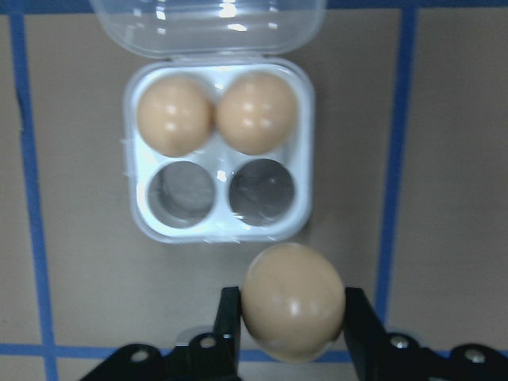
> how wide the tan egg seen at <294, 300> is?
About 3.9 cm.
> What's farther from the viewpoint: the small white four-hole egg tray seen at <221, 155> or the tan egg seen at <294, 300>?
The small white four-hole egg tray.
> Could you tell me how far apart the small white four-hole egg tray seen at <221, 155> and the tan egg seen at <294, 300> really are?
About 10.3 cm.
